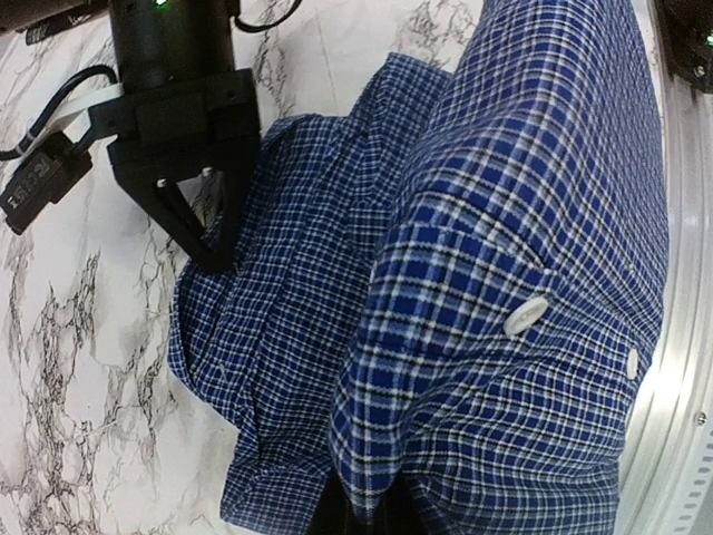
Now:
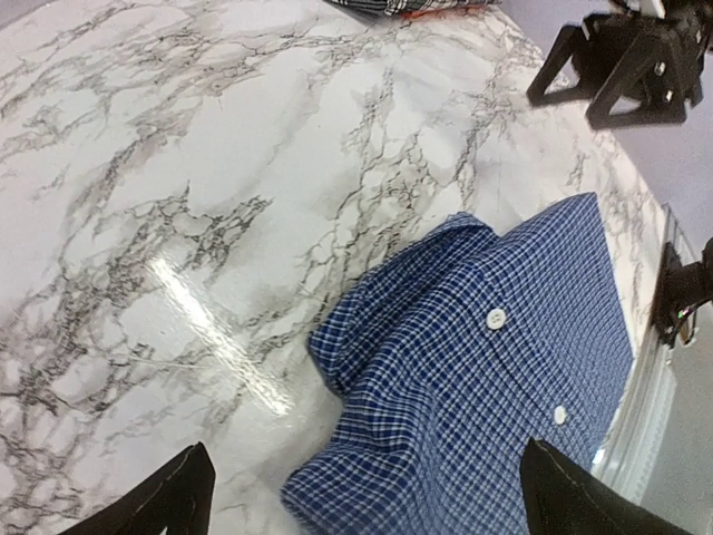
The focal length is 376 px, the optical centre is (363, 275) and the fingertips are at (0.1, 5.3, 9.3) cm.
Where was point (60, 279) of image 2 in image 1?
[29, 405]
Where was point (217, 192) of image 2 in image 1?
[67, 275]
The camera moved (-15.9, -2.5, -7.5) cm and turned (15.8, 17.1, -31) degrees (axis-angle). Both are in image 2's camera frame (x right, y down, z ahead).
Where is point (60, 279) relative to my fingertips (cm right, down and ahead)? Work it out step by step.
Same point in image 1: (29, 405)
Lens distortion: too large to triangulate
Depth by eye: about 17.5 cm
Right of the camera: about -18.1 cm
Down from the camera: about 0.2 cm
From the fingertips = (right, down, depth) - fingertips = (-18.1, 0.2, 17.5) - (0.1, 5.3, 9.3) = (-18.2, -5.1, 8.2) cm
Between the fingers? no
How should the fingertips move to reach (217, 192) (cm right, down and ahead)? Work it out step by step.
Same point in image 1: (67, 275)
Lens distortion: too large to triangulate
Depth by eye: about 23.1 cm
Right of the camera: about -9.6 cm
Down from the camera: about -5.4 cm
From the fingertips = (right, down, depth) - fingertips = (-9.6, -5.4, 23.1) - (0.1, 5.3, 9.3) = (-9.7, -10.7, 13.8) cm
Between the fingers? no
